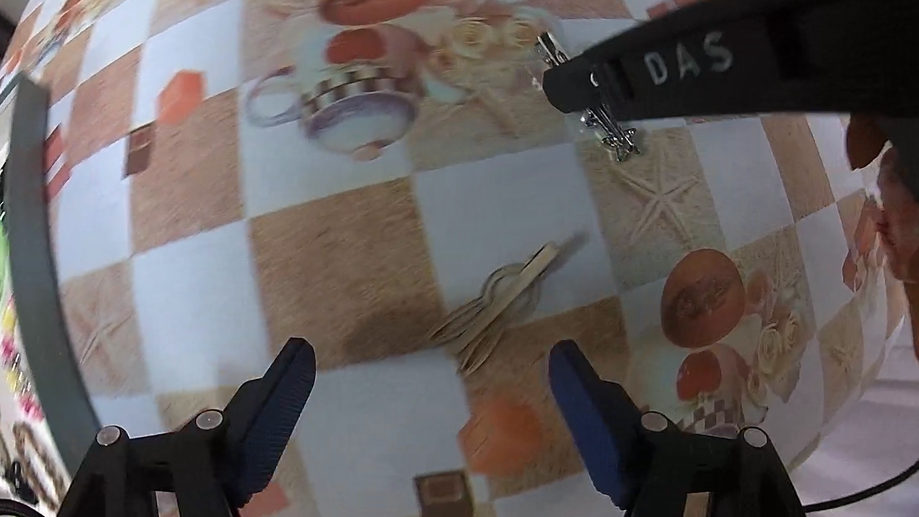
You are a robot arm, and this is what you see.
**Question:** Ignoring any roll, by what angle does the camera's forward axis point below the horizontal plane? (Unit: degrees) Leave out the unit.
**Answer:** 82

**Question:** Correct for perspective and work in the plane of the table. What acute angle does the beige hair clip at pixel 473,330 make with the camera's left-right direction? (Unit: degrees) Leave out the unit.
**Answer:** 44

